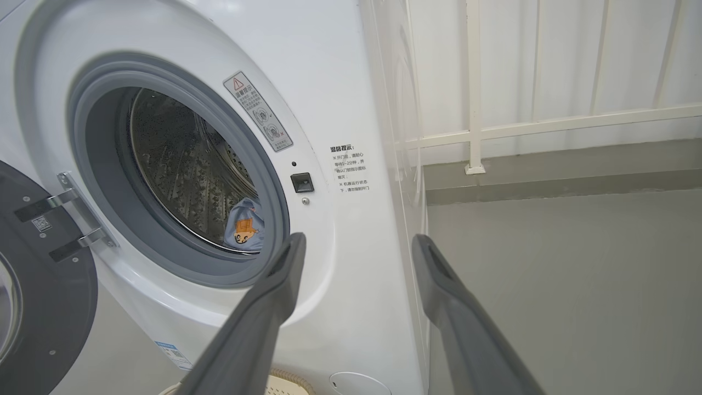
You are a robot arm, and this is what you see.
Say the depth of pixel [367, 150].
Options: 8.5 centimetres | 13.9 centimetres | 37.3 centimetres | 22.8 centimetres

22.8 centimetres

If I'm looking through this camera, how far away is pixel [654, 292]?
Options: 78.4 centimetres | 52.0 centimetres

52.0 centimetres

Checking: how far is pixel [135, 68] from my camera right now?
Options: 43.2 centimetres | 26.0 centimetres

26.0 centimetres

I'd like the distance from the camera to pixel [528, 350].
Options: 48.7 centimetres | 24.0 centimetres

48.7 centimetres

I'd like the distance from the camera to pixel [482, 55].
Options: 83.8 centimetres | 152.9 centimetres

83.8 centimetres

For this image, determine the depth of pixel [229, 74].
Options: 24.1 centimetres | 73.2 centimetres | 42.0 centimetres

24.1 centimetres

